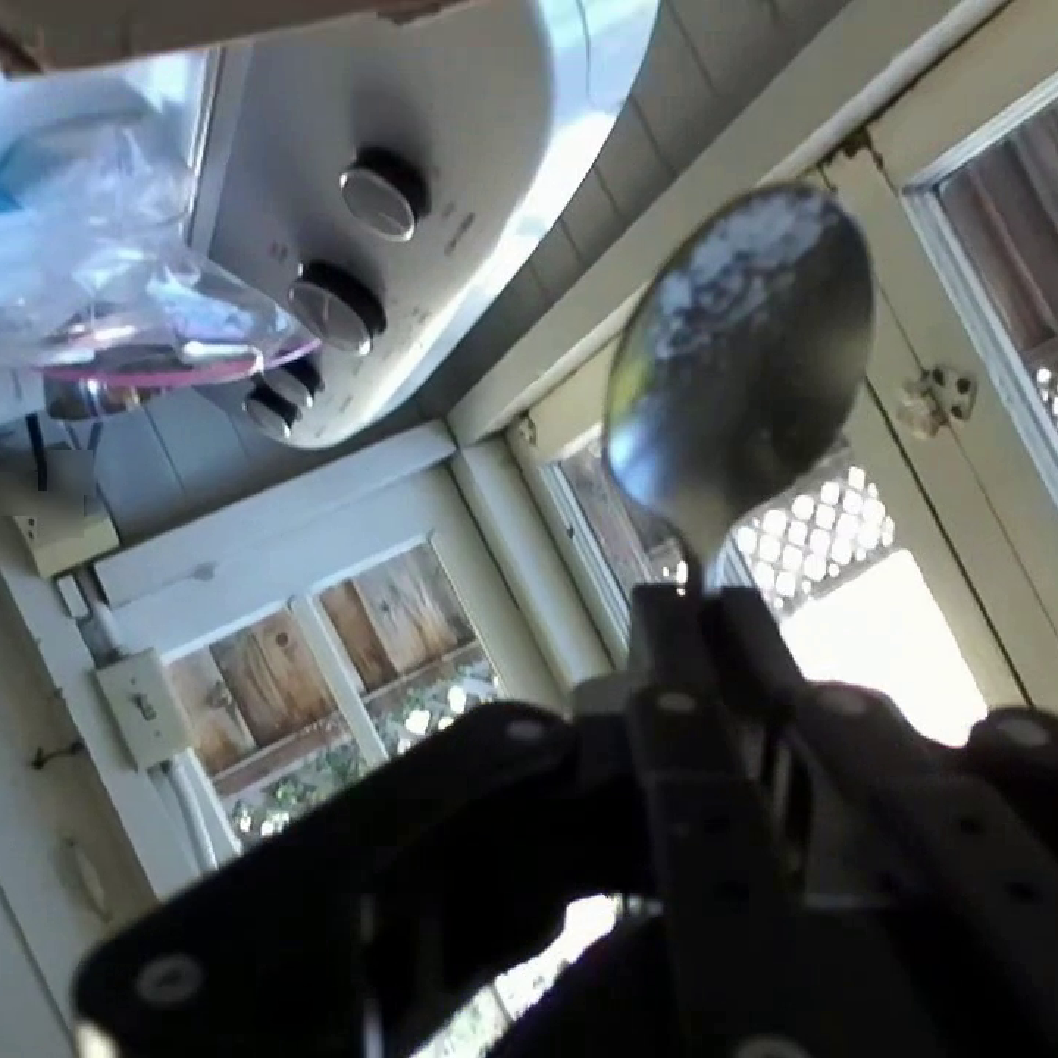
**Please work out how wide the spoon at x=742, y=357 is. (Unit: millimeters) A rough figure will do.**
47

